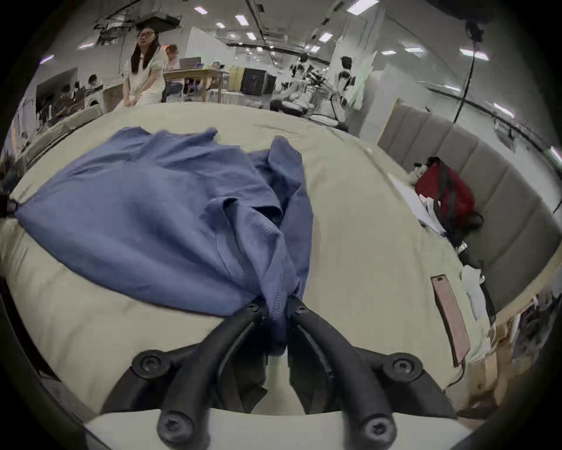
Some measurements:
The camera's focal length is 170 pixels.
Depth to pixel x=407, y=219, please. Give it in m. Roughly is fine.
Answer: 0.30
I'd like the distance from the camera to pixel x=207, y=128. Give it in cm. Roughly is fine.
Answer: 39
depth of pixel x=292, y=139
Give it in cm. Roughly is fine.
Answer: 45
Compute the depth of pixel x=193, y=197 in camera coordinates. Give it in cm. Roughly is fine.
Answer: 16
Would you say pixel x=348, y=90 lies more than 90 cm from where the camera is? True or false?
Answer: True
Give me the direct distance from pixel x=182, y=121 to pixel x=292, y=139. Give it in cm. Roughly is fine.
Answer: 37
